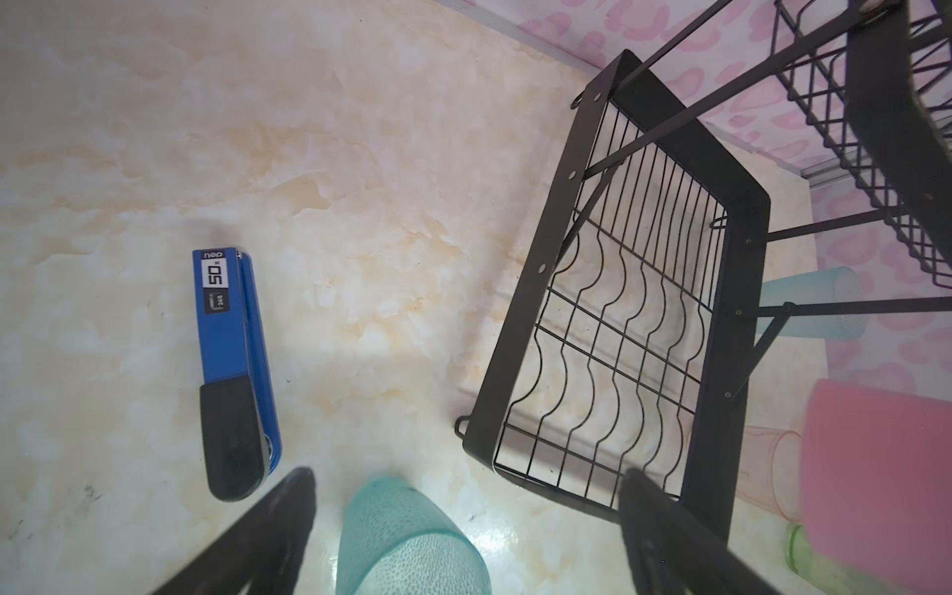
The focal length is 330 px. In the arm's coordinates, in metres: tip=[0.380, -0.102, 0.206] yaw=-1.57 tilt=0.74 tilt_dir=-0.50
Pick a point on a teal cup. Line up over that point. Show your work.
Teal cup: at (406, 541)
Going straight down, the gripper lands at: (361, 403)
Gap right in the image ≈ 0.009 m
Gap up in the image ≈ -0.050 m
Image right, in the arm's axes = (cos(yaw), sin(yaw)) = (cos(-1.57), sin(-1.57)) = (0.001, -1.000)
Image up, in the arm's axes = (-sin(yaw), cos(yaw)) = (1.000, 0.001)
Move = gap right × image right + gap up × image up = 0.009 × (0.001, -1.000) + (-0.050) × (1.000, 0.001) = (-0.050, -0.009) m
Goal = tip + move = (0.380, -0.102) + (-0.050, -0.009) = (0.330, -0.111) m
Distance to move = √((-0.050)² + (-0.009)²) = 0.051 m
Lined up before moving (within 0.02 m)? 0.051 ≥ 0.02, so no
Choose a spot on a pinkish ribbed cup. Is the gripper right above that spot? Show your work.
Pinkish ribbed cup: at (767, 474)
Going straight down, the gripper lands at: (361, 403)
Gap right in the image ≈ 0.385 m
Gap up in the image ≈ -0.075 m
Image right, in the arm's axes = (cos(yaw), sin(yaw)) = (cos(-1.57), sin(-1.57)) = (0.001, -1.000)
Image up, in the arm's axes = (-sin(yaw), cos(yaw)) = (1.000, 0.001)
Move = gap right × image right + gap up × image up = 0.385 × (0.001, -1.000) + (-0.075) × (1.000, 0.001) = (-0.075, -0.385) m
Goal = tip + move = (0.380, -0.102) + (-0.075, -0.385) = (0.305, -0.487) m
Distance to move = √((-0.075)² + (-0.385)²) = 0.392 m
Lined up (within 0.02 m)? 0.392 ≥ 0.02, so no
